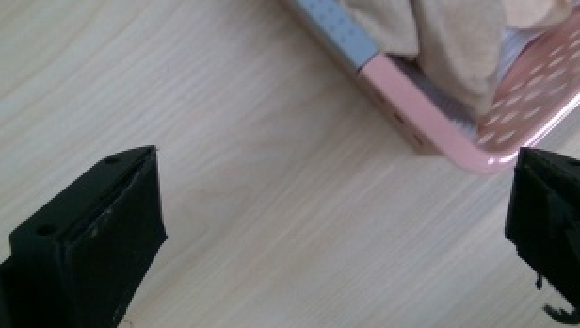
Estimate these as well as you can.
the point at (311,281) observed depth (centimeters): 23.5
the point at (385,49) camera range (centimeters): 16.8
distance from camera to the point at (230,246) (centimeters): 23.6
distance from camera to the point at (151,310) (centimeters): 23.5
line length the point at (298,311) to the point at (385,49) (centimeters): 15.1
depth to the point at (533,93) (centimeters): 18.5
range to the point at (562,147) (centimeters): 23.6
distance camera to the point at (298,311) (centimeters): 23.4
